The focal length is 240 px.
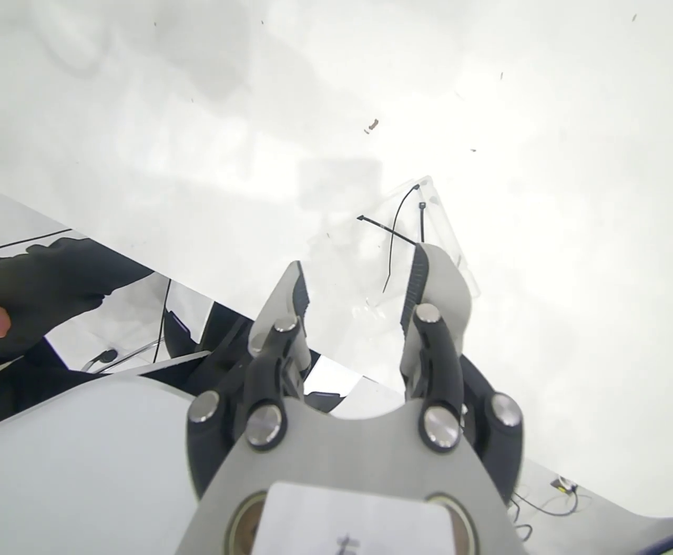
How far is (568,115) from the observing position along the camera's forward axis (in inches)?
6.55

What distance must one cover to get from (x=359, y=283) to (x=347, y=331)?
0.178 feet

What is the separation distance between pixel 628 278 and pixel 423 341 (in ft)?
0.782

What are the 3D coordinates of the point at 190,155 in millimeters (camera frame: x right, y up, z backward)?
(-140, 87, -196)

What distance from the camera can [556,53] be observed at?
15.6 cm

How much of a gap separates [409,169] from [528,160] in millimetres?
89

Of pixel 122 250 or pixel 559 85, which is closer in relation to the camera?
pixel 559 85

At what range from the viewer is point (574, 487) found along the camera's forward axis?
1190mm

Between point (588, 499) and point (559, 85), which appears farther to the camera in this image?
point (588, 499)

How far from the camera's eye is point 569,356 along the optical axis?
0.732ft

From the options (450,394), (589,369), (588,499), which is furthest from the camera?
(588,499)

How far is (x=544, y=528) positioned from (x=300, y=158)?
2223 millimetres

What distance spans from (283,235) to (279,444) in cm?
17.5

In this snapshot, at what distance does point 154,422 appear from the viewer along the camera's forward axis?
21.0cm

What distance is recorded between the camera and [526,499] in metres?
1.238

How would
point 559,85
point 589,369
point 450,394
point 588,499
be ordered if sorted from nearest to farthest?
point 450,394 < point 559,85 < point 589,369 < point 588,499

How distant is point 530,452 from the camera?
0.261m

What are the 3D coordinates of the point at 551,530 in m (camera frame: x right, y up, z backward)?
(1.090, -1.518, -1.294)

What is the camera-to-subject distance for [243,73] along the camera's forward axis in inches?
6.89

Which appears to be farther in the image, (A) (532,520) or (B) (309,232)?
(A) (532,520)

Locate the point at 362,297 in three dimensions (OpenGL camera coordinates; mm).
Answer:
(5, -36, -223)

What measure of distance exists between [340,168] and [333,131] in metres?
0.028

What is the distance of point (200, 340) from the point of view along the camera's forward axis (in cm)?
64.5
